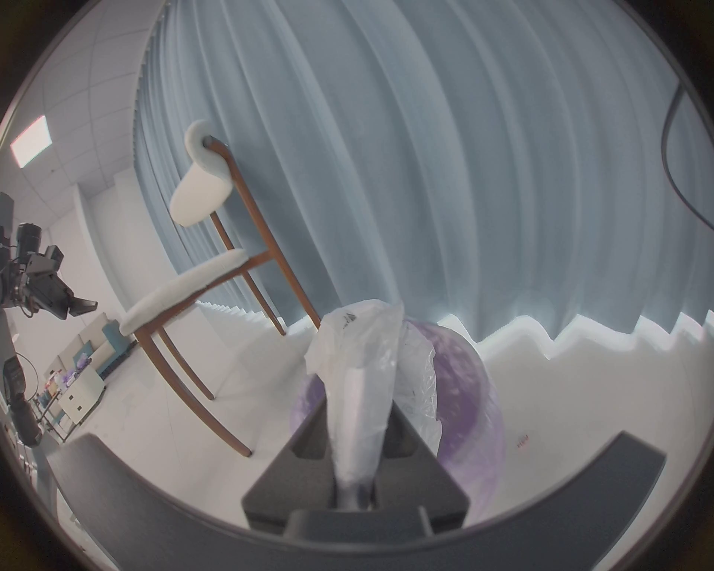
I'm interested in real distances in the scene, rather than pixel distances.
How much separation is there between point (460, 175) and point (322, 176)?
0.329 metres

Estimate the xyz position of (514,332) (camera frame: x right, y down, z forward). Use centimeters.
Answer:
(41.6, 12.5, 40.8)

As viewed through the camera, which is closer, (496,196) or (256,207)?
(496,196)

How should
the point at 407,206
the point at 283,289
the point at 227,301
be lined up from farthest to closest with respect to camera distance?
the point at 227,301 → the point at 283,289 → the point at 407,206

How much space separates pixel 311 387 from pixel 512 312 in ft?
1.637

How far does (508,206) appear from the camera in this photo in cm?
30.2

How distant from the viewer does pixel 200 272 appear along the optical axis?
0.362 m

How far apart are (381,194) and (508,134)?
278 millimetres

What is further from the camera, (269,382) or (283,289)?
(283,289)

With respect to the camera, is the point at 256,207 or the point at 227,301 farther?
the point at 227,301

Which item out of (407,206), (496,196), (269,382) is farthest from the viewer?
(269,382)

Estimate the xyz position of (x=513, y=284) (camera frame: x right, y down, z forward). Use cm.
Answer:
(36.8, -0.2, 37.5)

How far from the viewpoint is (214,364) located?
765mm

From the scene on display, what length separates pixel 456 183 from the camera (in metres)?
0.305

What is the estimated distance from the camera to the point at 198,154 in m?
0.275

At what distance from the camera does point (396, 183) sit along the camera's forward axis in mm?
381

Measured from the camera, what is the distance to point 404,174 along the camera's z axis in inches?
14.71

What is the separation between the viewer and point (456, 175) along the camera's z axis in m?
0.296

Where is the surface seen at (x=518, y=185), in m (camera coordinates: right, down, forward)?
(0.321, -0.196, 0.283)

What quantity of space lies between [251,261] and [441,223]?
493 mm

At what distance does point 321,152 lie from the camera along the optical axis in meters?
0.425

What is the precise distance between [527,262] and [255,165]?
0.787m

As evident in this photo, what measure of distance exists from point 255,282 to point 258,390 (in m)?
0.435
